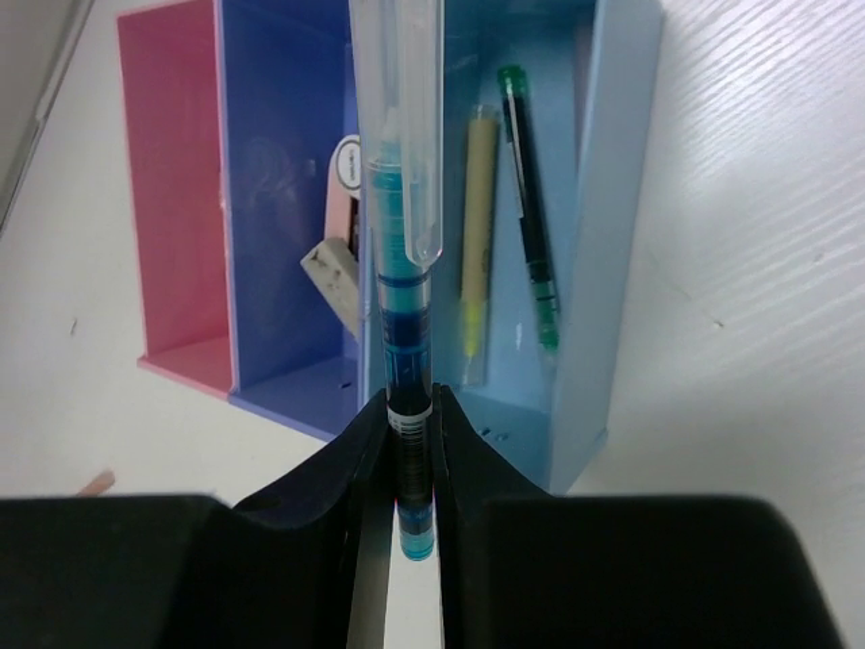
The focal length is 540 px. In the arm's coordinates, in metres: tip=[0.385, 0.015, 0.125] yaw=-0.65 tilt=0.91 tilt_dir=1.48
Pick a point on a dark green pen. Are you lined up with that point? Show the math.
Dark green pen: at (511, 77)
Going straight down, the gripper lands at: (546, 346)
Offset right in the picture ≈ -0.012 m
Offset up in the picture ≈ 0.107 m
Picture right, in the arm's axes = (cos(yaw), sin(yaw)) = (cos(-0.65), sin(-0.65)) = (0.796, -0.605)
Picture up, in the arm's axes = (-sin(yaw), cos(yaw)) = (0.605, 0.796)
Move = offset right × picture right + offset up × picture up = -0.012 × (0.796, -0.605) + 0.107 × (0.605, 0.796) = (0.055, 0.092) m
Goal = tip + move = (0.385, 0.015) + (0.055, 0.092) = (0.440, 0.107) m
Distance to move = √(0.055² + 0.092²) = 0.107 m
Lined up (within 0.02 m)? 0.107 ≥ 0.02, so no
